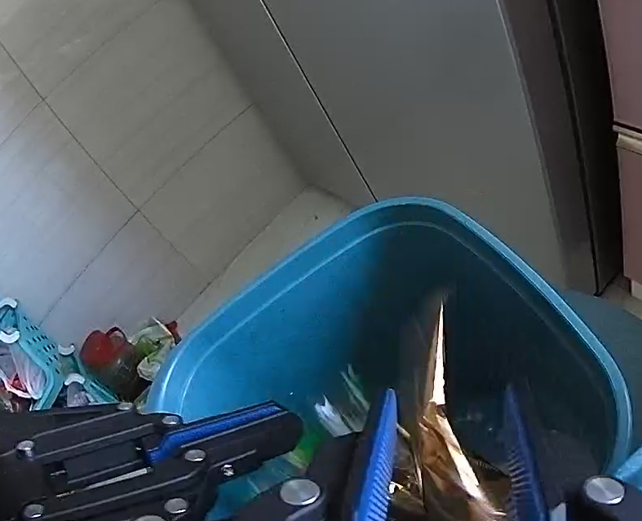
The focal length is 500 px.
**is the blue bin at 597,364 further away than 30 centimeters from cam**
Nope.

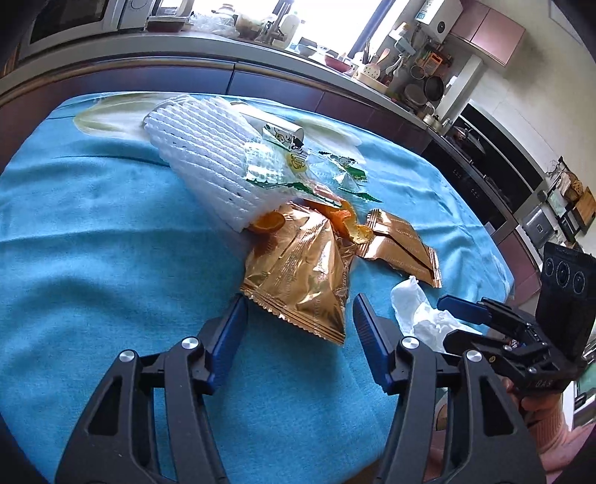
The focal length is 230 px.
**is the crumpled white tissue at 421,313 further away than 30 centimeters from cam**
Nope.

